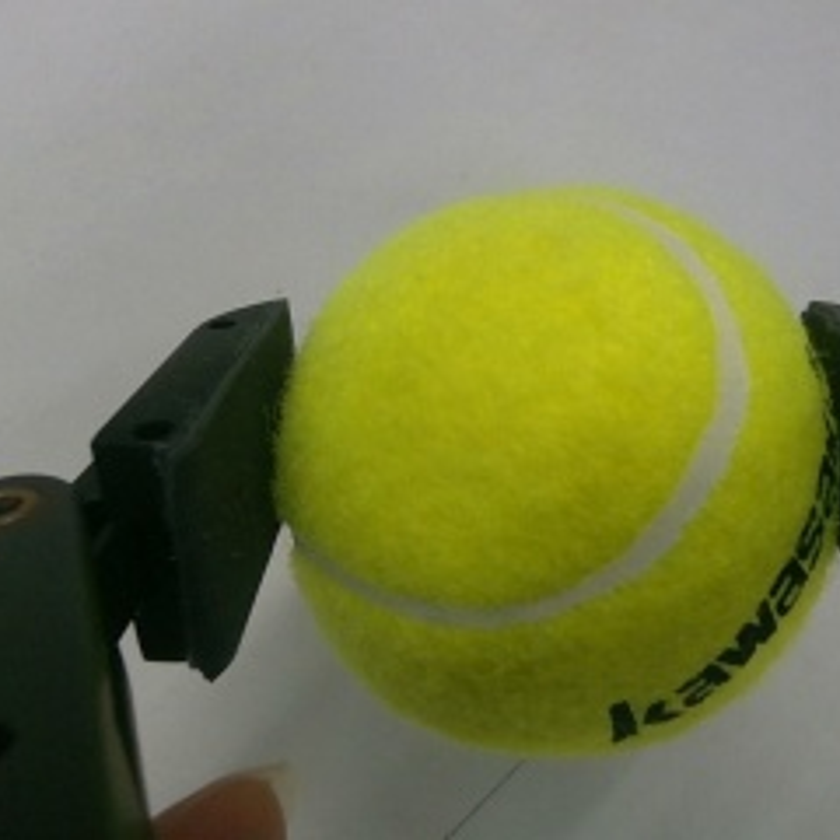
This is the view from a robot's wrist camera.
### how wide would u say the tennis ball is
Around 6.7 centimeters across.

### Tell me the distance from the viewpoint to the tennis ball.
Looks like 7.7 centimeters.

